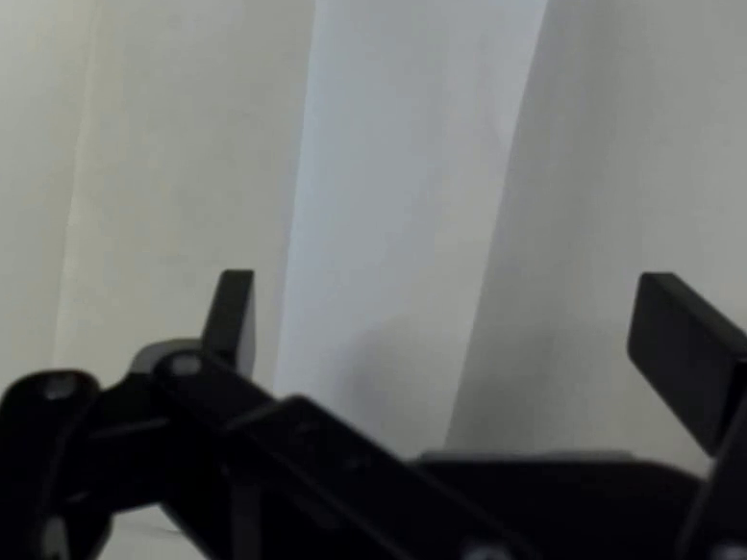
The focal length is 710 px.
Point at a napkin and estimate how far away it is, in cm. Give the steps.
Position in the image: (405, 157)
Edge pixels: (91, 67), (507, 165)
Span in pixels = sqrt((507 - 91)^2 + (165 - 67)^2) = 427 px
Actual span ≈ 14.1 cm
Depth = focal length * actual span / span in pixels = 710 * 14.1 / 427 = 23.4 cm
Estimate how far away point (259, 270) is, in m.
0.224
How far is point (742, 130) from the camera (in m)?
0.195
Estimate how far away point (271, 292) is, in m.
0.223
